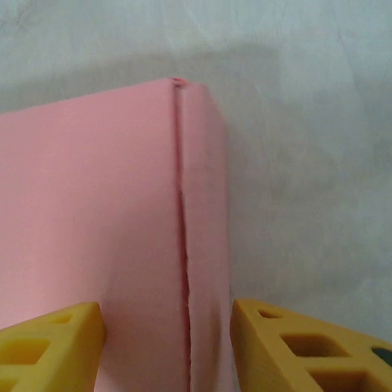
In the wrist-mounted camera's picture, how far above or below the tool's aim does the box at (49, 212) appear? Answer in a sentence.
For the arm to point straight at the box at (49, 212), its up/down shift in the gripper's own frame is 0.9 inches up.

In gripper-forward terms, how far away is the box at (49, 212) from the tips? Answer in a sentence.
The approach-axis offset between the TCP and the box at (49, 212) is 0.9 inches.

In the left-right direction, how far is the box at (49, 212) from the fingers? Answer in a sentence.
The left-right offset of the box at (49, 212) with respect to the end effector is 1.4 inches to the left.

